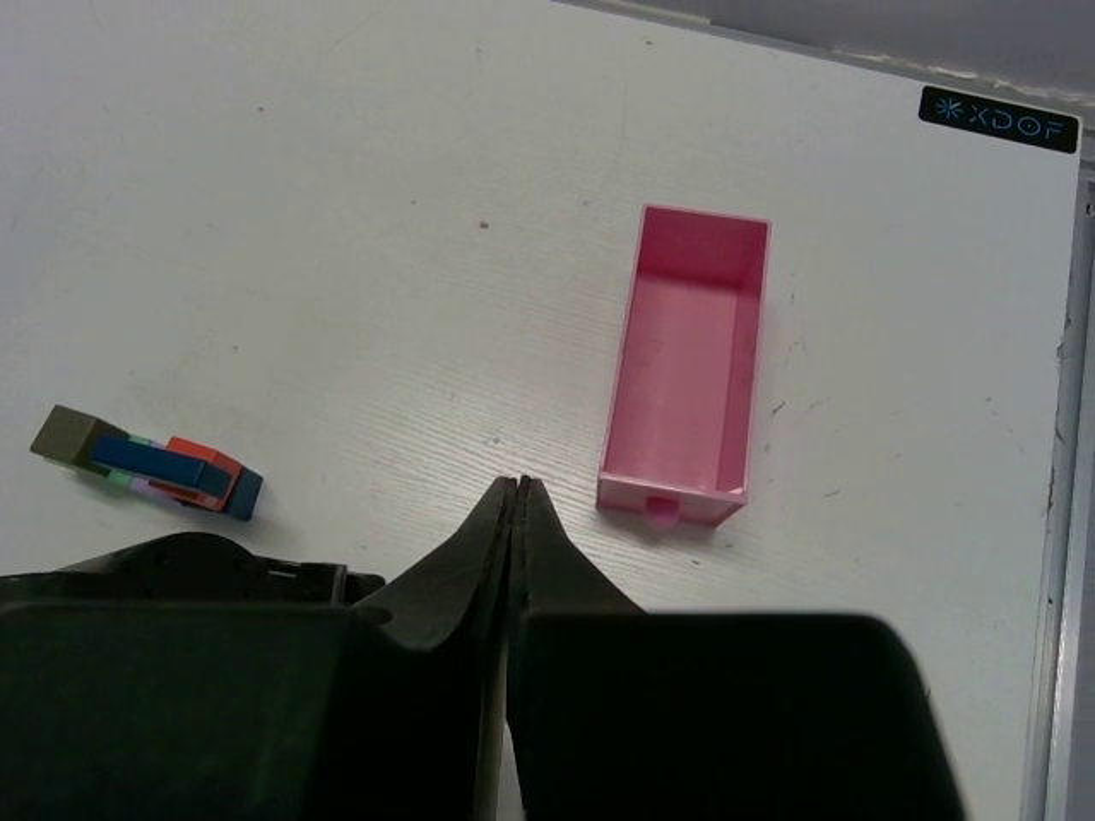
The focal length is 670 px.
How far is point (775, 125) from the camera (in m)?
0.488
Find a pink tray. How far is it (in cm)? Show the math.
Location: (674, 462)
Edges: (667, 526), (708, 214)
Apparent size = √((708 - 667)² + (526 - 214)²) = 315 px
Physical size ≈ 17.9 cm
Depth = focal length × physical size / apparent size = 670 × 17.9 / 315 = 38.1 cm
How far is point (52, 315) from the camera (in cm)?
46.1
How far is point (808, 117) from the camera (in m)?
0.489
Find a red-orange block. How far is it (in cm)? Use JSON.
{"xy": [180, 445], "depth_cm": 36.2}
